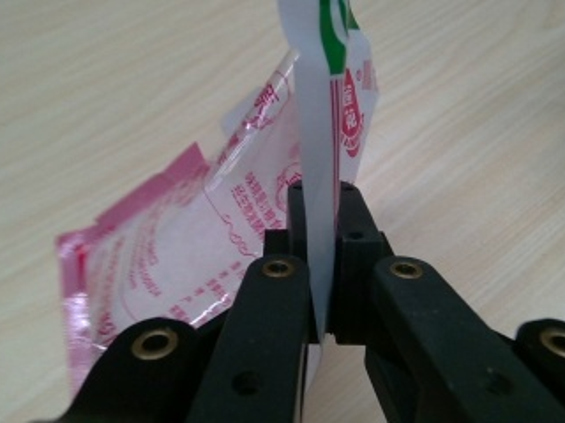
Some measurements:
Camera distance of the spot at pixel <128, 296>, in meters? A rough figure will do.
about 0.19 m
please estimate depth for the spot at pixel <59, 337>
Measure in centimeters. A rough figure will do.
about 18 cm
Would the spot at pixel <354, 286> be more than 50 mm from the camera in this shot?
yes
